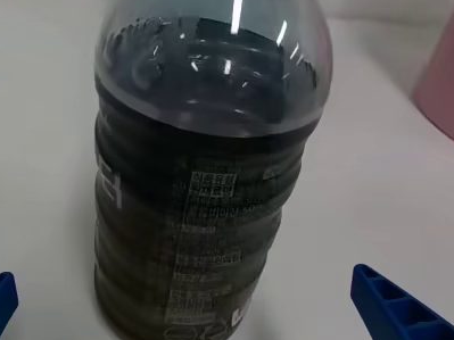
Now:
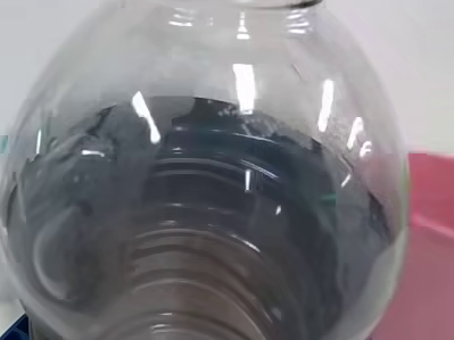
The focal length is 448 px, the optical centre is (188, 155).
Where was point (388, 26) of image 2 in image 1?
out of view
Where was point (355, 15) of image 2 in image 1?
out of view
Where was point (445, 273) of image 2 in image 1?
out of view
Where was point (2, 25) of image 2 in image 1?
out of view
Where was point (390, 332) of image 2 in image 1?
out of view
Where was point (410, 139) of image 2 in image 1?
out of view
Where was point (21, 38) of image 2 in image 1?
out of view
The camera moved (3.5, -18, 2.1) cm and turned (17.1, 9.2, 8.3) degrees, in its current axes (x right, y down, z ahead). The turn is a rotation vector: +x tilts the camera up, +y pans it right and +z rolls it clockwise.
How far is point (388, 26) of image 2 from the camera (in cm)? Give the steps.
Match in image 1: out of view, so can't triangulate
Depth by eye ≈ 49.0 cm
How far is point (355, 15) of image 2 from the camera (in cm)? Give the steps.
Match in image 1: out of view, so can't triangulate
Depth by eye ≈ 47.6 cm
